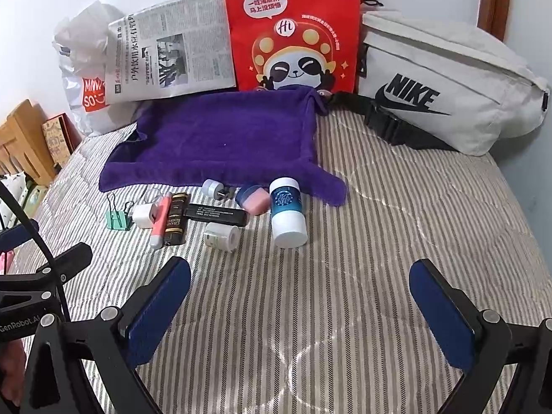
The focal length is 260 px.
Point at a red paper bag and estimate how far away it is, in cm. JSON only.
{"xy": [295, 26], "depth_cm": 37.9}
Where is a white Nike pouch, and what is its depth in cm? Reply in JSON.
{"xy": [441, 85], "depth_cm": 32.9}
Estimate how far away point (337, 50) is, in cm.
40.4
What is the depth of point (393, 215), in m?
0.30
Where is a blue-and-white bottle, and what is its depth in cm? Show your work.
Position in the image: (288, 212)
Endpoints: (282, 177), (291, 248)
Apparent size = √((291 − 282)² + (248 − 177)²) = 72 px
Actual size ≈ 8.1 cm
Distance = focal length × actual size ÷ apparent size = 260 × 8.1 ÷ 72 = 29.2 cm
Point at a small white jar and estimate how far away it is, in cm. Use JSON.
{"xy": [222, 236], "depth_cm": 25.8}
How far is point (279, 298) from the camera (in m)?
0.24
